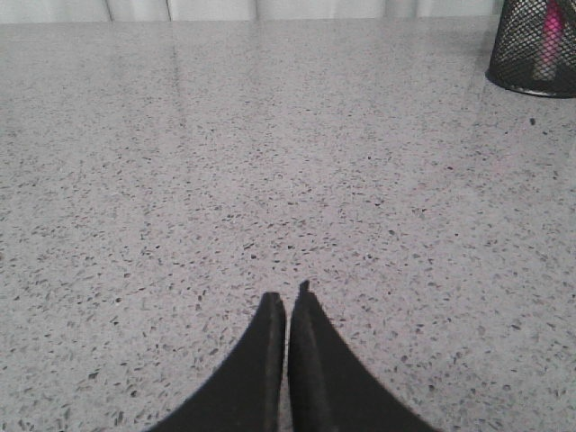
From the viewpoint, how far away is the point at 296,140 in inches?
11.45

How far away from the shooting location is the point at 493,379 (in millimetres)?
148

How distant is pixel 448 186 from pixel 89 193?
19.7 cm

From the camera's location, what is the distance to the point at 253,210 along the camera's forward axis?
0.229 metres

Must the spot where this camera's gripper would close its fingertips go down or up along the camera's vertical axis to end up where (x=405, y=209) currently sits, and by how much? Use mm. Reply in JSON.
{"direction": "up", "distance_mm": 27}

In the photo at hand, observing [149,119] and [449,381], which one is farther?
[149,119]

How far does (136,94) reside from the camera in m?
0.364

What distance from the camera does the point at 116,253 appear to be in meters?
0.205

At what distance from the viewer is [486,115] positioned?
312 mm

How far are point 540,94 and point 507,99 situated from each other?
0.026 m

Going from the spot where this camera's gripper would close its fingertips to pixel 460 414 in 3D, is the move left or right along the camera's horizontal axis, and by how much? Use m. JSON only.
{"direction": "right", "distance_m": 0.054}

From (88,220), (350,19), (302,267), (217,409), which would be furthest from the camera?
(350,19)

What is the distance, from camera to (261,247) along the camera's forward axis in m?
0.204

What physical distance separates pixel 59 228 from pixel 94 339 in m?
0.078

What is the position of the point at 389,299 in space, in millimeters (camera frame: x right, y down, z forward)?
(40, 40, 177)

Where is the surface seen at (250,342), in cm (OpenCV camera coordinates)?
(-0.7, 2.8, 8.6)

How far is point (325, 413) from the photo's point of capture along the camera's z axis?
0.065m

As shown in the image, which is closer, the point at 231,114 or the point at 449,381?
the point at 449,381

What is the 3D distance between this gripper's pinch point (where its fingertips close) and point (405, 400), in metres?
0.056

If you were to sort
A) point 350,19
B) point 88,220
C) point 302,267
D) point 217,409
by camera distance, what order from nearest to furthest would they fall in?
point 217,409 < point 302,267 < point 88,220 < point 350,19

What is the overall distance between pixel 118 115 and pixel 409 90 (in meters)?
0.226

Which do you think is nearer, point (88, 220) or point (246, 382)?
point (246, 382)

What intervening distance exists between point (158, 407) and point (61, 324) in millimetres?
57

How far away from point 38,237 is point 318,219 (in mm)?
136

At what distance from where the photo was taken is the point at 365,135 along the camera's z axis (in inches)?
11.57

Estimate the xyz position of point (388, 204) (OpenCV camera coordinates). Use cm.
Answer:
(5.2, 0.3, 23.0)

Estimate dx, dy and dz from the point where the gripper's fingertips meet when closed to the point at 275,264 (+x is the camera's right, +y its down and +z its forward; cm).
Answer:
(-0.5, -0.4, 7.9)
